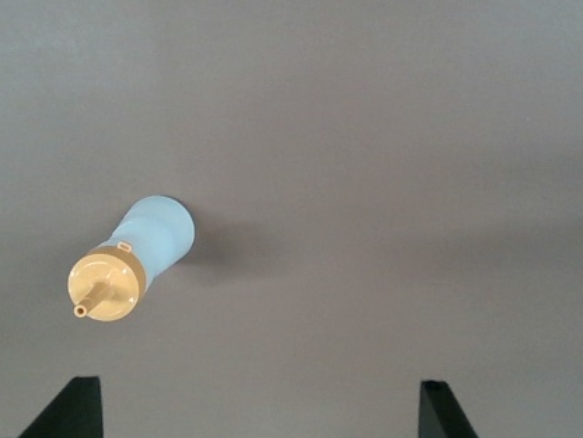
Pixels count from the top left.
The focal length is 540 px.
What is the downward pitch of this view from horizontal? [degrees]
75
